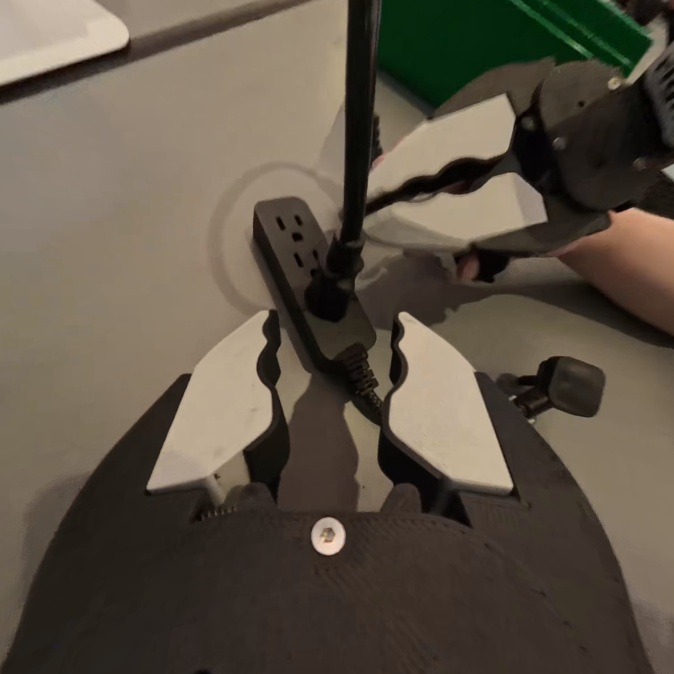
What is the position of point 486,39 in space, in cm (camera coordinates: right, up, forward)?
(14.0, 28.1, 27.1)

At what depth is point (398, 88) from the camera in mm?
334

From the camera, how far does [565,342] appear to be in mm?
258

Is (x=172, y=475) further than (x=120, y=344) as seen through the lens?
No

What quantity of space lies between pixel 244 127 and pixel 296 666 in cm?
30.8

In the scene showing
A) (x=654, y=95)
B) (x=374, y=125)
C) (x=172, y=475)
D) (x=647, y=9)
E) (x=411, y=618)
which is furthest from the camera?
(x=647, y=9)

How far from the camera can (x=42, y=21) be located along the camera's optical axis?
21.6 cm

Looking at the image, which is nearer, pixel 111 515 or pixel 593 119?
pixel 111 515

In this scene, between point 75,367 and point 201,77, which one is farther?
point 201,77

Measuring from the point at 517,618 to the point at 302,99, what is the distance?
0.362 metres

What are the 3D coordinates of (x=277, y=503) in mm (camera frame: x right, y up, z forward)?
(-31, -86, 151)

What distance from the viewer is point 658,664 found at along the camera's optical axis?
0.178 metres

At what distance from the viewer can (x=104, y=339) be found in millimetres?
156

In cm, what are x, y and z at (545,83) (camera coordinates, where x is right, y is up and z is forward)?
(9.8, 12.0, 13.6)

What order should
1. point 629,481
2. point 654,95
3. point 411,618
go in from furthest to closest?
point 629,481
point 654,95
point 411,618

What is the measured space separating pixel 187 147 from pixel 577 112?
0.243 m

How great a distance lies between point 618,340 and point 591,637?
1.102 feet

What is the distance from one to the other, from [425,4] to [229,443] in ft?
1.366

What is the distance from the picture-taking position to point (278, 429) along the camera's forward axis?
0.244ft

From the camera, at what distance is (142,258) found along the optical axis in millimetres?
177

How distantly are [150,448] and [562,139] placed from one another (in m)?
0.204

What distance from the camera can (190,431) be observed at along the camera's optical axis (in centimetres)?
7.3

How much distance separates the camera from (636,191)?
13.9 cm
